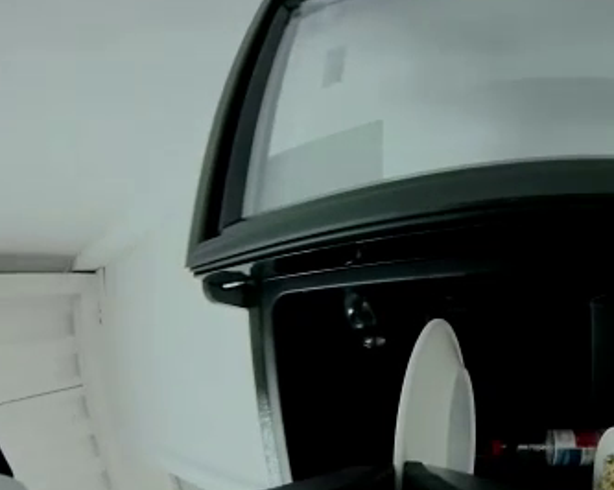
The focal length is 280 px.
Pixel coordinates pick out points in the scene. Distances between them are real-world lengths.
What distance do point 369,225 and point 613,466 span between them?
1.146 feet

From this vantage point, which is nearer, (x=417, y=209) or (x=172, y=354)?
(x=417, y=209)

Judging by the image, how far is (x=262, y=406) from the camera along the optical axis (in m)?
0.242

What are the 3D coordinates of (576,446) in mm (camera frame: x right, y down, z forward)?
(375, 275, 203)

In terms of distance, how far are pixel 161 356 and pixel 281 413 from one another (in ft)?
3.292

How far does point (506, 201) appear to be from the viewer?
0.107 m

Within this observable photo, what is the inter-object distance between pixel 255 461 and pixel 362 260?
84.7cm

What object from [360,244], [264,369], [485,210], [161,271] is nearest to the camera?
[485,210]

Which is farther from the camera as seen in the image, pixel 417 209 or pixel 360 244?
pixel 360 244

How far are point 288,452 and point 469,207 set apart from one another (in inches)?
9.99

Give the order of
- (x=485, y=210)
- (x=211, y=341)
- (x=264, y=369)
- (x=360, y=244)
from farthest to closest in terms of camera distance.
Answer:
(x=211, y=341) > (x=264, y=369) > (x=360, y=244) > (x=485, y=210)

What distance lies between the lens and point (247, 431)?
737 mm

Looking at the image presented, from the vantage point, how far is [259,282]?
0.870 ft

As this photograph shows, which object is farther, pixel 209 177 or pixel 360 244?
pixel 209 177

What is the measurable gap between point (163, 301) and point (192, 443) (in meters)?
0.534

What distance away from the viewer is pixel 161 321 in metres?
1.039

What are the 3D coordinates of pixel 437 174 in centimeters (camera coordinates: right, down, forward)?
(6.1, -3.8, 13.0)

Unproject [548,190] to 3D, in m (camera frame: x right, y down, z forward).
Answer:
(0.101, -0.032, 0.096)

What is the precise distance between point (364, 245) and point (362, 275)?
0.156 feet

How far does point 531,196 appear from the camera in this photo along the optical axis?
0.330 ft

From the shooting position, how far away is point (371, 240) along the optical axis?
6.01 inches

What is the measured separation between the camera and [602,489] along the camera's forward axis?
4.27 inches

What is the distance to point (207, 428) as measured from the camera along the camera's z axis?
854 millimetres
